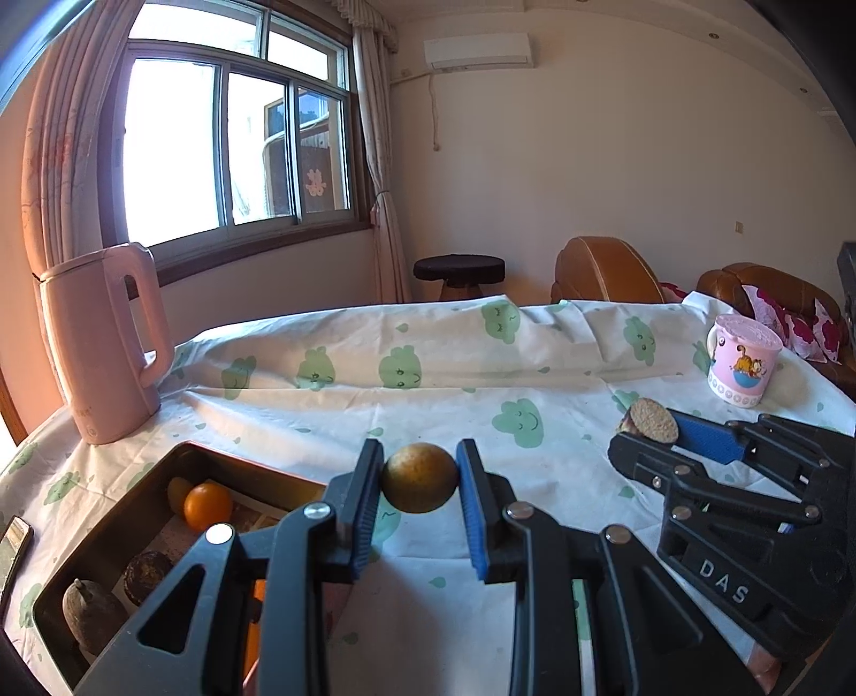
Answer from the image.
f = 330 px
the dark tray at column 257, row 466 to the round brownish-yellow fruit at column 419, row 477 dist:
12.2 centimetres
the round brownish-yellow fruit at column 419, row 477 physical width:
2.6 centimetres
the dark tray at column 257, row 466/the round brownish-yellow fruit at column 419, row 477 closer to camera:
the round brownish-yellow fruit
